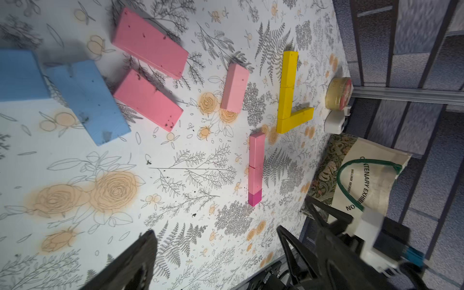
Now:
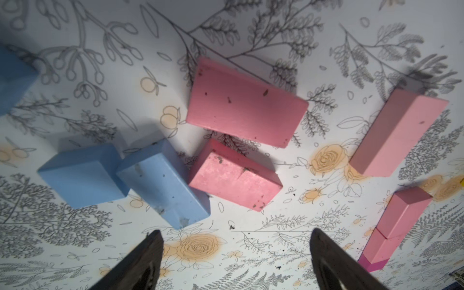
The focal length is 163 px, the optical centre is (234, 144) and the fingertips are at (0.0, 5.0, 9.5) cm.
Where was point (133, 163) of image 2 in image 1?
[66, 63]
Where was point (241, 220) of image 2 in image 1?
[156, 154]
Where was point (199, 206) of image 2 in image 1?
[122, 119]
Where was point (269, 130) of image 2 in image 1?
[169, 63]
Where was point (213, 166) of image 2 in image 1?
[133, 81]
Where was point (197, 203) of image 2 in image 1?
[120, 115]
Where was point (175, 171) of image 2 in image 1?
[103, 80]
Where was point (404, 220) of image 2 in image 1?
[257, 150]
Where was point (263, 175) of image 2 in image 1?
[169, 98]
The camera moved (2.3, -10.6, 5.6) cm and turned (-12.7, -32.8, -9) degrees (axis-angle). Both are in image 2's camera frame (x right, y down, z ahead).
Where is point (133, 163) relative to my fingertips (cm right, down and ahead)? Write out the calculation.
Match in image 1: (66, 63)
Lens distortion: small
Corrected for the turn = (66, 63) rotated by (12.7, 32.8, 9) degrees = (199, 30)
Parallax in y = 30 - 163 = -133 px
Pixels from centre = 30 - 144 = -114 px
Depth = (focal length * move down - pixels from centre * move ahead) / parallax = (163 * (-10.6) - (-114) * 5.6) / (-133) = (-1727.8 - (-638.4)) / (-133) = -1089.4 / (-133) = 8.2 cm
Right of the camera = (x - centre x) * depth / focal length = (133 - 234) * 8.2 / 163 = -5.1 cm
Down from the camera = (y - centre y) * depth / focal length = (163 - 144) * 8.2 / 163 = 1.0 cm
From the fingertips = (right, down, depth) - fingertips = (-5.1, 1.0, 8.2) - (0.0, 5.0, 9.5) = (-5.1, -4.0, -1.3) cm
Would closing now pinch that exact spot? no
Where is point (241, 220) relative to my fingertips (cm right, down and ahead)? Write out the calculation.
Match in image 1: (156, 154)
Lens distortion: small
Corrected for the turn = (156, 154) rotated by (12.7, 32.8, 9) degrees = (257, 113)
Parallax in y = 113 - 220 = -107 px
Pixels from centre = 113 - 144 = -31 px
Depth = (focal length * move down - pixels from centre * move ahead) / parallax = (163 * (-10.6) - (-31) * 5.6) / (-107) = (-1727.8 - (-173.6)) / (-107) = -1554.2 / (-107) = 14.5 cm
Right of the camera ~ 0.6 cm
Down from the camera ~ 6.4 cm
From the fingertips = (right, down, depth) - fingertips = (0.6, 6.4, 14.5) - (0.0, 5.0, 9.5) = (0.6, 1.4, 5.0) cm
Would closing now pinch that exact spot? no
